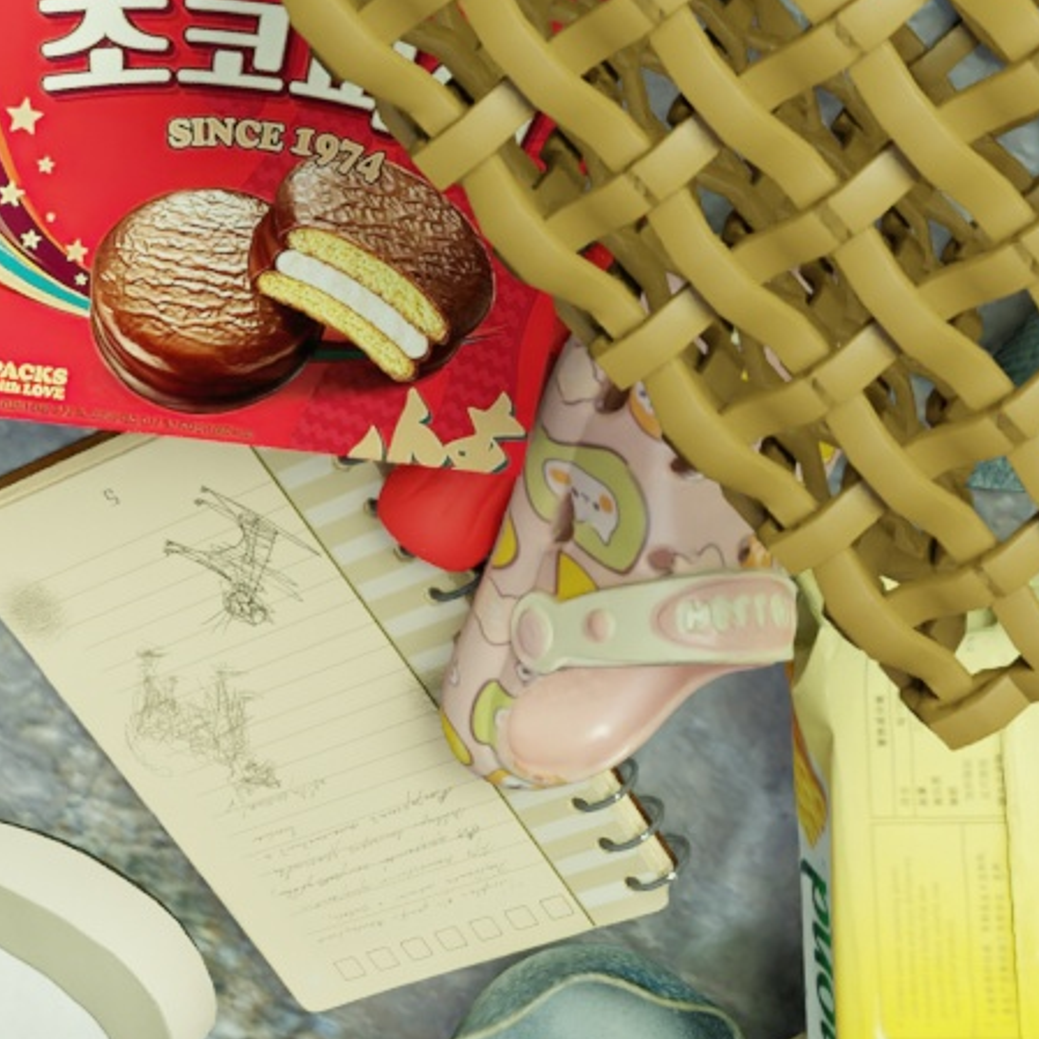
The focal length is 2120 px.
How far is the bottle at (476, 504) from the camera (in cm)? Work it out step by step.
Opposite edges: (591, 246), (451, 575)
True span ≈ 10.1 cm
Span in the image = √((591 - 451)² + (575 - 246)²) = 358 px
Distance = focal length × true span / span in the image = 2120 × 10.1 / 358 = 59.8 cm
